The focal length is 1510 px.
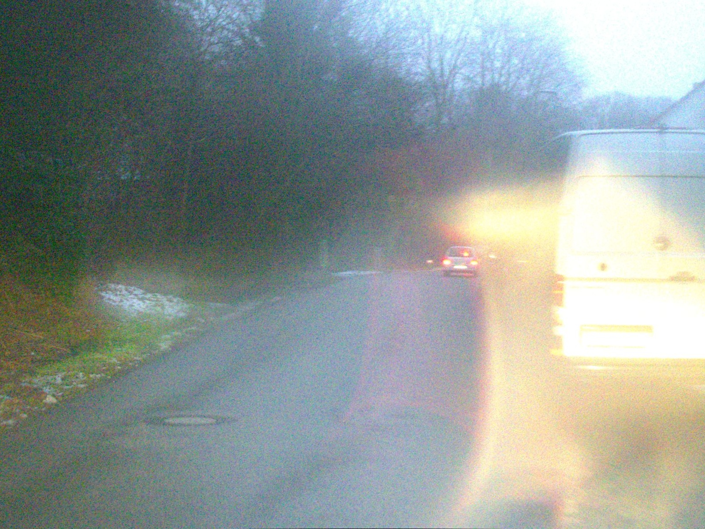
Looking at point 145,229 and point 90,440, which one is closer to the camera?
point 90,440

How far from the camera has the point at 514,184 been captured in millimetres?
13002

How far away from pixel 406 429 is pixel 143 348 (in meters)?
7.15

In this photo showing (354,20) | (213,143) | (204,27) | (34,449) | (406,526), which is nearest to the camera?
(406,526)

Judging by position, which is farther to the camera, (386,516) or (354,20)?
(354,20)

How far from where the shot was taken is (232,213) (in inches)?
1646

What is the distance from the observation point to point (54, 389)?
15.1m

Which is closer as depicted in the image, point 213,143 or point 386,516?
point 386,516

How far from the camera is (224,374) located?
16.6 metres

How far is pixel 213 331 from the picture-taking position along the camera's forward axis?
78.0 ft

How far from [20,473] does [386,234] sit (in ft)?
223

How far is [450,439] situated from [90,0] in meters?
6.69

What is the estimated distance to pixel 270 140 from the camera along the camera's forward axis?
42622mm

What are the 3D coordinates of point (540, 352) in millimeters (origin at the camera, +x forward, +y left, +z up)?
(12945, -1617, -745)

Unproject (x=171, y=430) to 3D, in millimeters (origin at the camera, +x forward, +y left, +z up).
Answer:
(12031, 1439, -1310)

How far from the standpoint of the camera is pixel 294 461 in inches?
413

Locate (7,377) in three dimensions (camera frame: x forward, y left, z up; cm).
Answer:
(1656, 378, -122)

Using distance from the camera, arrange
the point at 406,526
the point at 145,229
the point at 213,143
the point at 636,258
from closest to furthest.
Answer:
the point at 406,526 → the point at 636,258 → the point at 145,229 → the point at 213,143

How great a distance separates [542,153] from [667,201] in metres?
1.15

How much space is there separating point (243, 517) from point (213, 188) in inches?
1202

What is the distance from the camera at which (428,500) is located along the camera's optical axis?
8934 mm

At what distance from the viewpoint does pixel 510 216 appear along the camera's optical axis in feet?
42.3

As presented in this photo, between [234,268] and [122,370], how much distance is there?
2703 centimetres
